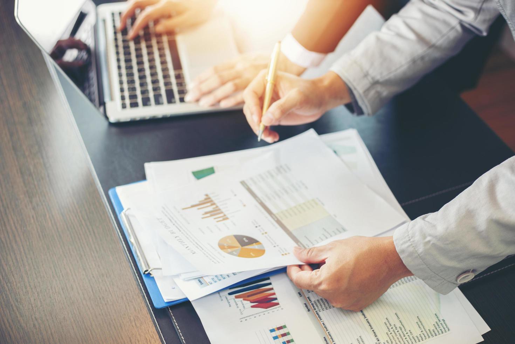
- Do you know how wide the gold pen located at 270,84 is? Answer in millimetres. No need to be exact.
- 8mm
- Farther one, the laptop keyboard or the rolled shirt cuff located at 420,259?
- the laptop keyboard
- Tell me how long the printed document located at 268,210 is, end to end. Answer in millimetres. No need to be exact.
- 278mm
